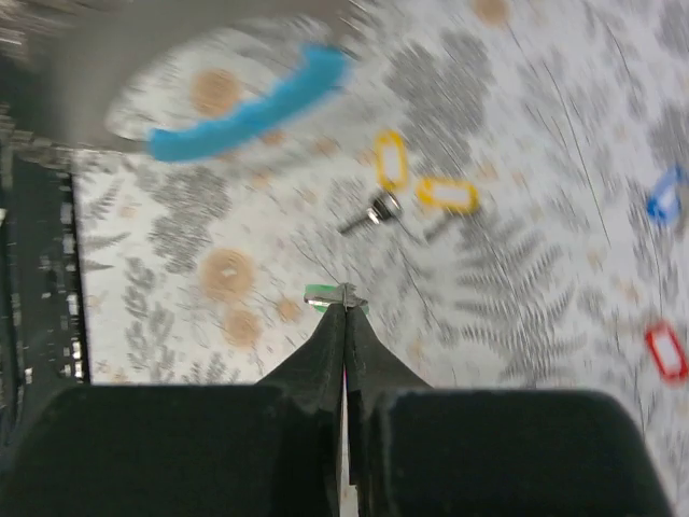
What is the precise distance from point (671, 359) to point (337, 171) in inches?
11.96

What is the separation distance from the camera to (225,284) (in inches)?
12.69

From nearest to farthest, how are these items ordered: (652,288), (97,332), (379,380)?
(379,380)
(97,332)
(652,288)

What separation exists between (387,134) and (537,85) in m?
0.134

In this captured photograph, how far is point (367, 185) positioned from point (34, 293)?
0.875 ft

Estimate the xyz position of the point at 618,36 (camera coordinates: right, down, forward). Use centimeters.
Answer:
(22.9, -19.2, 35.3)

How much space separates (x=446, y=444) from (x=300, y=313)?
0.971 ft

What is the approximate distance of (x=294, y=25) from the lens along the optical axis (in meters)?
0.342

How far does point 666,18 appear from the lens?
0.356 meters

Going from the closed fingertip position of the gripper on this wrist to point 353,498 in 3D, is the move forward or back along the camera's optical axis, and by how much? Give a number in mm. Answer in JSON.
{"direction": "back", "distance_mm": 78}

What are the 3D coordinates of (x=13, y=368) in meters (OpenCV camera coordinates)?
(-0.249, 0.078, 0.309)

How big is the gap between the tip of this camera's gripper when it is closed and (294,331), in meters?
0.180

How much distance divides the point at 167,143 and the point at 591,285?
1.164 ft

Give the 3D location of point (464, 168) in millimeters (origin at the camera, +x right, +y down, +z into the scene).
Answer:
(93, -76, 338)

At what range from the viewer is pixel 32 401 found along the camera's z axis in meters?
0.308

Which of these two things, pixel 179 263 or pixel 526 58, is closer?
pixel 179 263

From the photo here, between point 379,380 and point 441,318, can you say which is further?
point 441,318

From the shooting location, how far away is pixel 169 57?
1.100ft

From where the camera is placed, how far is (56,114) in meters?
0.327

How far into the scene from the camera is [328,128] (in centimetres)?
33.6

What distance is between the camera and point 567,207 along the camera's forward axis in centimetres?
33.9

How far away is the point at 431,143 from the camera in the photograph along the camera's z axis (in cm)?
33.8

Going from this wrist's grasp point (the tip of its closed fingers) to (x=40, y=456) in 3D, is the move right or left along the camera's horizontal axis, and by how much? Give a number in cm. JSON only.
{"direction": "left", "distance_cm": 2.2}

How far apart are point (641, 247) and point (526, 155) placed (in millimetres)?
119

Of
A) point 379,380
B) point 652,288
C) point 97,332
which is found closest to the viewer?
point 379,380

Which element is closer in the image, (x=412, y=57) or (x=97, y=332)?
(x=97, y=332)

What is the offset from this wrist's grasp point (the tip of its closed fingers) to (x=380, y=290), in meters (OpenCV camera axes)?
(0.026, 0.002, 0.178)
